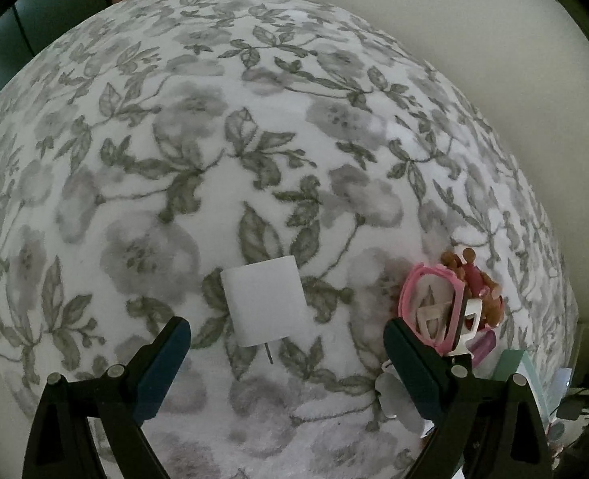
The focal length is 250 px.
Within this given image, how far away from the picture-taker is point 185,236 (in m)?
0.144

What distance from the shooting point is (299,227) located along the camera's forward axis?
16.2 centimetres

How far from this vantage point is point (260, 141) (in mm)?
173

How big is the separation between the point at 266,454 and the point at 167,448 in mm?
67

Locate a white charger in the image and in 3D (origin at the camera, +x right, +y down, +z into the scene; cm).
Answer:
(264,305), at (-1.5, 3.3, 12.0)

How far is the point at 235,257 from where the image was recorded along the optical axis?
0.148 meters

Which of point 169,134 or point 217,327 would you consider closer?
point 217,327

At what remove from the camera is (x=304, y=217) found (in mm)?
165

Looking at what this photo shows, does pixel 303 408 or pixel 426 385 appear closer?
pixel 426 385

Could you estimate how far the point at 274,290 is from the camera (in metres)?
0.123

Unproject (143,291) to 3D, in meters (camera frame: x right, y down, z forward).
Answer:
(-0.093, 0.031, 0.129)

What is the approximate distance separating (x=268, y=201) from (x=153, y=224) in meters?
0.078

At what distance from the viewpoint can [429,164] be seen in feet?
0.678

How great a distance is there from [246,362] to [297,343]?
0.034 meters

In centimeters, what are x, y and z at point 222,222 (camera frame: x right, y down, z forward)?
(-4.6, -1.1, 15.2)

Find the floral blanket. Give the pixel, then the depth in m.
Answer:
[214,143], 0.165 m

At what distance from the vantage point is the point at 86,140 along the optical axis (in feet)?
0.469

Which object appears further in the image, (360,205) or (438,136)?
(438,136)

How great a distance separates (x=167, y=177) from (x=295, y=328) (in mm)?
128
